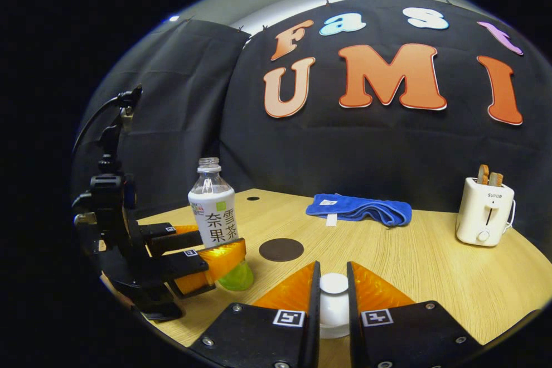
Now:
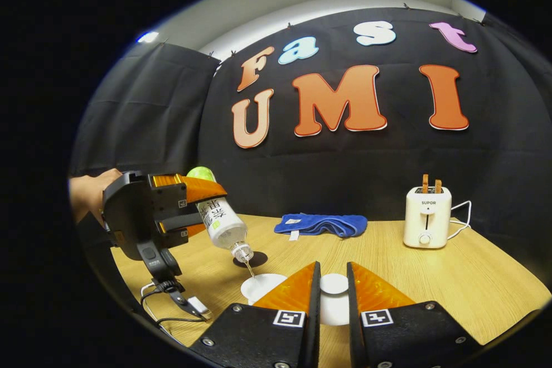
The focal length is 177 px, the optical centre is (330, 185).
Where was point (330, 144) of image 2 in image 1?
[380, 119]
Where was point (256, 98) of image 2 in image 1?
[293, 66]
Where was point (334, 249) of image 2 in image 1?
[383, 240]
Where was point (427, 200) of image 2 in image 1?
[493, 193]
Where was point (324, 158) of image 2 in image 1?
[372, 134]
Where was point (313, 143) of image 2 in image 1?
[360, 116]
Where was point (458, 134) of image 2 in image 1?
[513, 128]
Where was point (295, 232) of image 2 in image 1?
[332, 215]
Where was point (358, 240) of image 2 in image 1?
[405, 230]
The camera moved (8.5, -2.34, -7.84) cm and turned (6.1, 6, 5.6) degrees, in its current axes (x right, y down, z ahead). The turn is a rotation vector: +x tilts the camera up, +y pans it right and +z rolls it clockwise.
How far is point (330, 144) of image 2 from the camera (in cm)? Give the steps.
Match in image 1: (380, 119)
Lens distortion: too large to triangulate
Depth by eye ≈ 62.1 cm
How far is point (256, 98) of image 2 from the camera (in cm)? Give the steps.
Match in image 1: (293, 66)
Lens distortion: too large to triangulate
Depth by eye ≈ 71.3 cm
